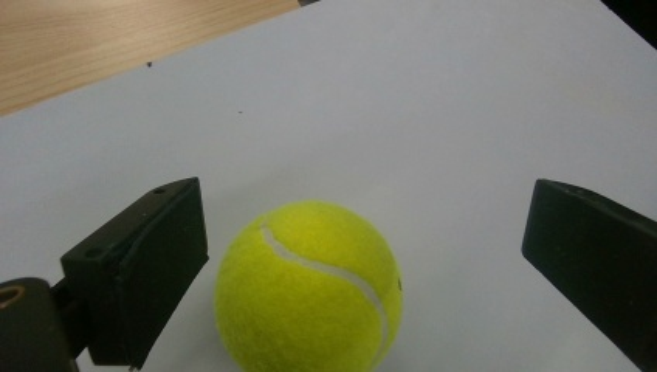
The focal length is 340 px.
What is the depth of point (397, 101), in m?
0.215
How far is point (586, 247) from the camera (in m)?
0.077
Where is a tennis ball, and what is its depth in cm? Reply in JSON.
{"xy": [309, 292], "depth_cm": 9.4}
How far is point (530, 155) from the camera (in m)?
0.225
